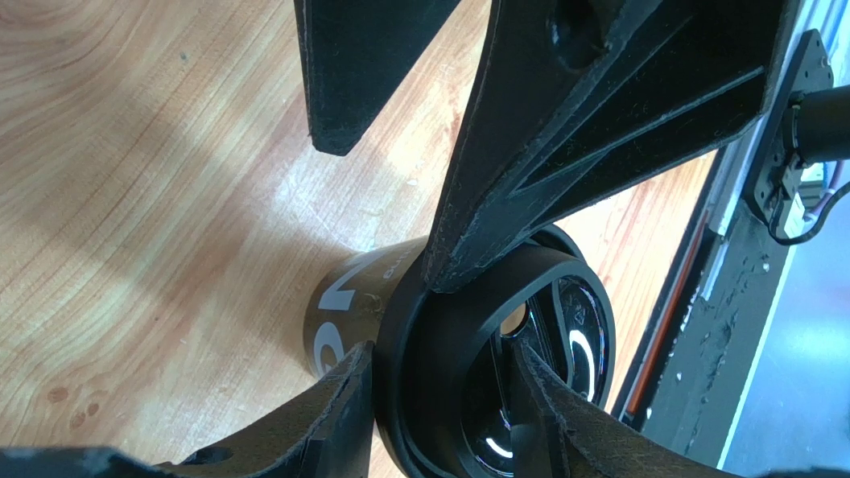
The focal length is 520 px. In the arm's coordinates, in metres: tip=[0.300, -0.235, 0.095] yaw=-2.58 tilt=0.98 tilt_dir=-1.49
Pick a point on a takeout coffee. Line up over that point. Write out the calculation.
Takeout coffee: at (340, 315)
Where the gripper would land: (442, 361)
Gap right in the image ≈ -0.013 m
Gap up in the image ≈ 0.011 m
Image right, in the arm's axes = (cos(yaw), sin(yaw)) = (cos(-2.58), sin(-2.58)) = (-0.846, -0.533)
Image up, in the arm's axes = (-sin(yaw), cos(yaw)) = (0.533, -0.846)
Move = gap right × image right + gap up × image up = -0.013 × (-0.846, -0.533) + 0.011 × (0.533, -0.846) = (0.017, -0.002) m
Goal = tip + move = (0.300, -0.235) + (0.017, -0.002) = (0.317, -0.237) m
Distance to move = √(0.017² + (-0.002)²) = 0.017 m
Lined up to begin with (within 0.02 m)? 0.017 < 0.02, so yes
